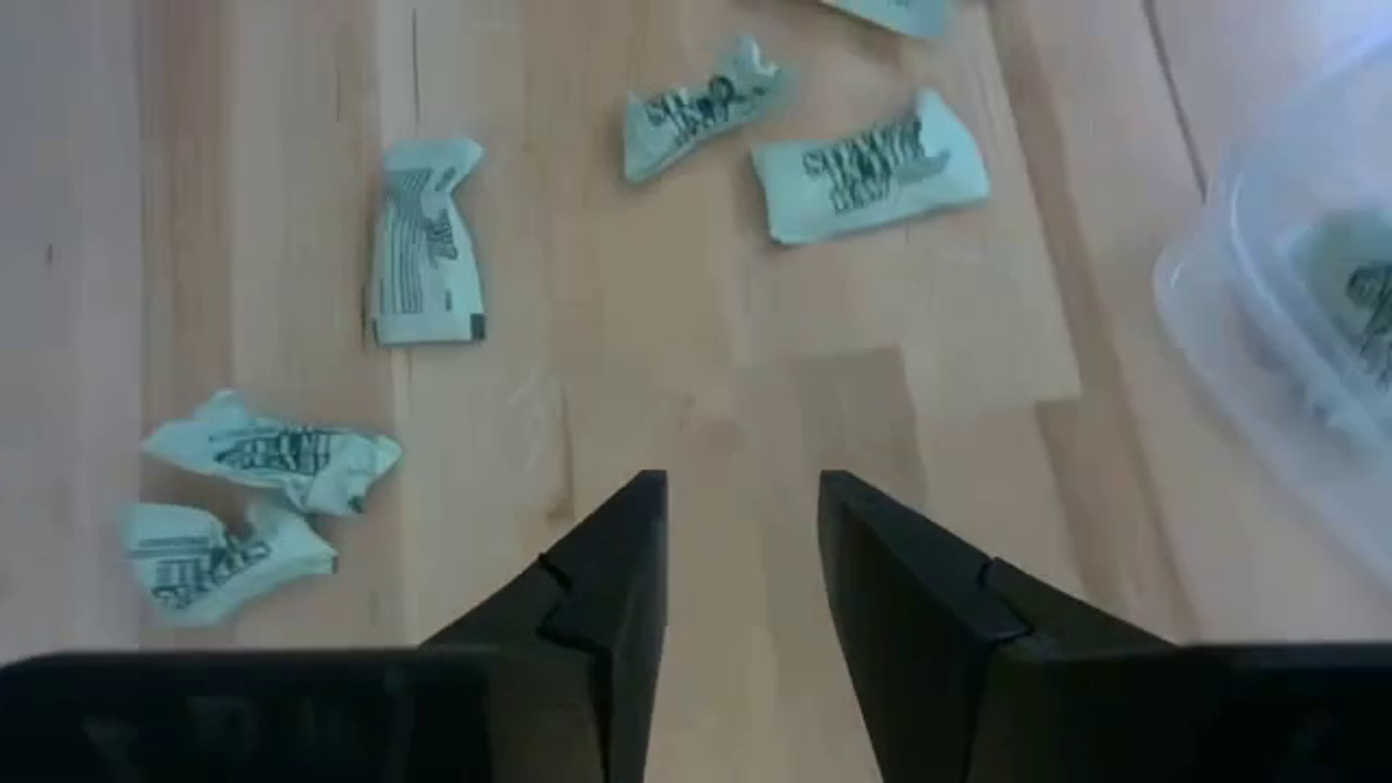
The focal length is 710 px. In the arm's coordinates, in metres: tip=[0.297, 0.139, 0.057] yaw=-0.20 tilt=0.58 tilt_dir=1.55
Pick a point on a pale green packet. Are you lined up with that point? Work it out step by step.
Pale green packet: pixel (886, 175)
Spot straight below the gripper: (765, 519)
Gap right in the image ≈ 0.034 m
Gap up in the image ≈ 0.090 m
Image right, in the arm's axes = (cos(yaw), sin(yaw)) = (cos(-0.20), sin(-0.20)) = (0.980, -0.199)
Image up, in the arm's axes = (-sin(yaw), cos(yaw)) = (0.199, 0.980)
Move = gap right × image right + gap up × image up = 0.034 × (0.980, -0.199) + 0.090 × (0.199, 0.980) = (0.051, 0.081) m
New position = tip + move = (0.297, 0.139) + (0.051, 0.081) = (0.348, 0.220) m
Length of the move = √(0.051² + 0.081²) = 0.096 m
Lined up (within 0.02 m)? 0.096 ≥ 0.02, so no
